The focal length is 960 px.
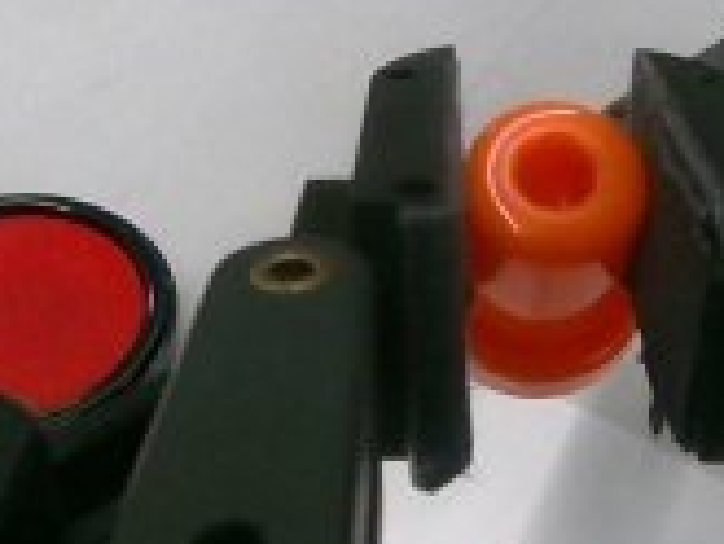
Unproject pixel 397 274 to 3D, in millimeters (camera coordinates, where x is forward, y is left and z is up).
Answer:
(81, -3, 0)

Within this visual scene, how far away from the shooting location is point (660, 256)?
0.092 metres

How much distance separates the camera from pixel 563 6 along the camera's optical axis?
1.111 ft

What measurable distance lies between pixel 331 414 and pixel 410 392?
2.3 cm

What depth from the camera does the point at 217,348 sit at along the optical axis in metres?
0.069

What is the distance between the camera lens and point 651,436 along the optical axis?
8.90 inches

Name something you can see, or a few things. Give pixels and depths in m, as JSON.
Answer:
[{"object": "orange stamp", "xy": [550, 164], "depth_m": 0.100}]

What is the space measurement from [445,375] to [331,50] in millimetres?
237

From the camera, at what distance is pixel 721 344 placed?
80mm

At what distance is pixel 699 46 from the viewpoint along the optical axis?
33.4 cm

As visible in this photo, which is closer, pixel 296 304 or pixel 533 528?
pixel 296 304

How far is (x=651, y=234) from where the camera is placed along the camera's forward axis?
0.312 ft

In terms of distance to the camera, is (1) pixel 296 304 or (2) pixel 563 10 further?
(2) pixel 563 10

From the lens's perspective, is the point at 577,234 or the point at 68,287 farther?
the point at 68,287

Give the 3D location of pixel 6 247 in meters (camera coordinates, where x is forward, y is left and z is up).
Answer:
(0.228, 0.080, 0.006)

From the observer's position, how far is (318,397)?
0.064 metres

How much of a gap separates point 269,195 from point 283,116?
3.3 cm
